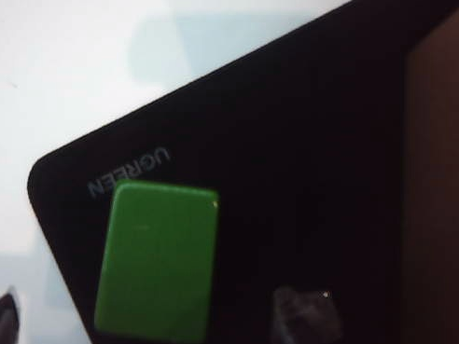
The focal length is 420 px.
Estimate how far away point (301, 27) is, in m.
0.18
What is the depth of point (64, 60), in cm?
18.9
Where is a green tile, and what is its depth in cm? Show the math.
Pixel: (154, 290)
Edge pixels: (148, 339), (169, 184)
Size in pixels = sqrt((169 - 148)^2 + (339 - 184)^2) = 156 px
Real size: about 4.4 cm
Depth = focal length * real size / size in pixels = 420 * 4.4 / 156 = 11.8 cm
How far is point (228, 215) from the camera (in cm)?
17.2
